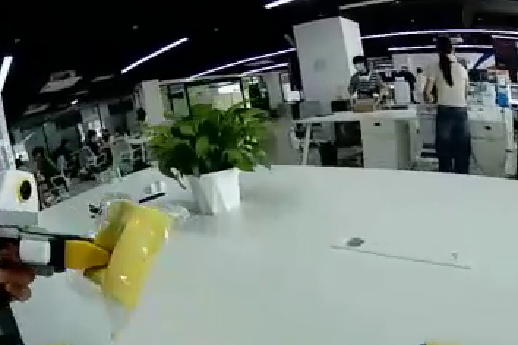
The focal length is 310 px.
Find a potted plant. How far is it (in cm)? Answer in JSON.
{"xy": [207, 146], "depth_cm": 78.2}
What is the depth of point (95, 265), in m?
0.266
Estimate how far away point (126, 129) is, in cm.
569.1
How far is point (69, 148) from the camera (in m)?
5.101
